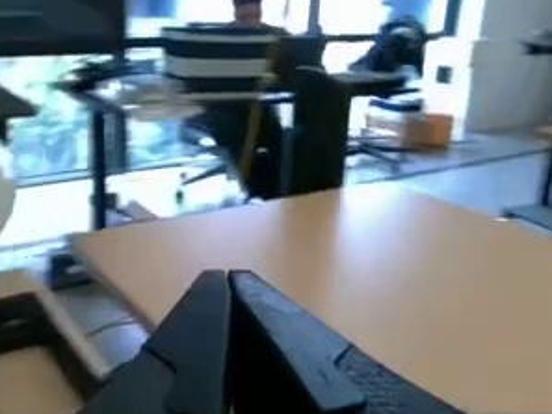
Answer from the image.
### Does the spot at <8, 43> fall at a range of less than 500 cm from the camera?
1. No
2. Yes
2

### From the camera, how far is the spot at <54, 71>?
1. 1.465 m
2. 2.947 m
2

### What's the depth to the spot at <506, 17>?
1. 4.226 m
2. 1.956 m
1

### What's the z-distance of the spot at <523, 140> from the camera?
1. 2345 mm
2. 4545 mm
2

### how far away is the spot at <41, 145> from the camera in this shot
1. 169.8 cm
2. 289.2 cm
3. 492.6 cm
2

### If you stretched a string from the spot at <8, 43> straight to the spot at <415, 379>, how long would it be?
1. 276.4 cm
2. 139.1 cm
1

